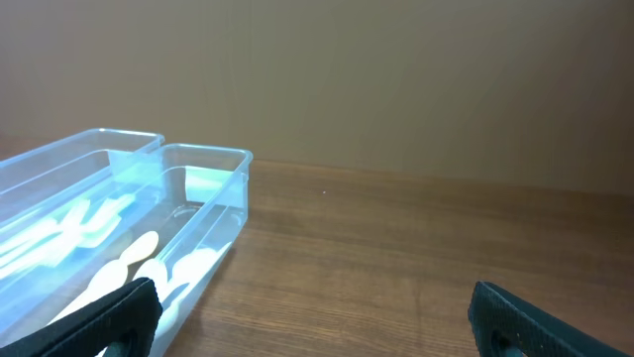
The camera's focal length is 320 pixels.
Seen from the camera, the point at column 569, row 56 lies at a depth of 49.5 cm.
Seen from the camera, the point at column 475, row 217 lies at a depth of 49.6 cm.
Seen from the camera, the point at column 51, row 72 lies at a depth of 64.0 cm.
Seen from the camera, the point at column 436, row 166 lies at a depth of 61.0 cm.
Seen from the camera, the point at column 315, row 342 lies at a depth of 29.2 cm.
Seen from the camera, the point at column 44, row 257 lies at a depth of 31.2 cm.
